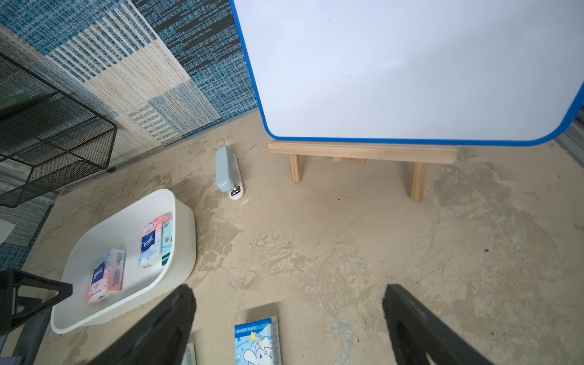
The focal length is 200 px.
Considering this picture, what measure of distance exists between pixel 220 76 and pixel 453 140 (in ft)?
1.469

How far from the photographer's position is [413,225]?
268 mm

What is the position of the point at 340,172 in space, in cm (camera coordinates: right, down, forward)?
(8.6, -1.2, 34.0)

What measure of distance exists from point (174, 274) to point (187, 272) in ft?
0.086

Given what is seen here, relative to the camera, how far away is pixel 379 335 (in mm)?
232

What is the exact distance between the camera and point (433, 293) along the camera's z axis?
23.2cm

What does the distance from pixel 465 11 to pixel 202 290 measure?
17.08 inches

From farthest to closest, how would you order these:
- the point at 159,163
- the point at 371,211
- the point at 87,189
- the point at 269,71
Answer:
the point at 87,189
the point at 159,163
the point at 371,211
the point at 269,71

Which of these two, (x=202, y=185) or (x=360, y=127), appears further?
(x=202, y=185)

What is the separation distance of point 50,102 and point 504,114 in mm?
775

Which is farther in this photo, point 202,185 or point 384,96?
point 202,185

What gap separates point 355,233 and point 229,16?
42.0 cm

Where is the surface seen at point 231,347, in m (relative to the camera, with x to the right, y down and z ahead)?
(-0.078, 0.213, 0.280)

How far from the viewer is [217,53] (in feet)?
1.399

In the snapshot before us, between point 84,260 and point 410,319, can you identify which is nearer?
point 410,319

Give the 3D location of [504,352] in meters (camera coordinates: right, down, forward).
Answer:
(0.206, 0.153, 0.195)

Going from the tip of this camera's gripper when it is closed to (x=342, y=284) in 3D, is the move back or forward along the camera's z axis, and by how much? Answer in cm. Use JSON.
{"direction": "forward", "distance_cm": 17.2}

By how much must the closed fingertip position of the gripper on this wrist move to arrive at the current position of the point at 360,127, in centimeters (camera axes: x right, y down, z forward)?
(8.5, -10.9, 14.8)

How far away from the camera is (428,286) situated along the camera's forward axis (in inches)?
9.29

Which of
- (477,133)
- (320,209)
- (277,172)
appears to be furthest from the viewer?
(277,172)

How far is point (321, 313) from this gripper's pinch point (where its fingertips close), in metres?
0.202

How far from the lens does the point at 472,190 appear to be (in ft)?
0.863

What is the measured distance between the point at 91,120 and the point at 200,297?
49.1 cm

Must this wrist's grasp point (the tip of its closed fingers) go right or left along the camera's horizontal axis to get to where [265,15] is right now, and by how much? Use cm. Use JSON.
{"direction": "left", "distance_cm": 2.4}

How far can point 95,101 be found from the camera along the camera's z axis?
474 mm

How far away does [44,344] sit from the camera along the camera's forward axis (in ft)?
1.297

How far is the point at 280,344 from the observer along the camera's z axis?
0.262m
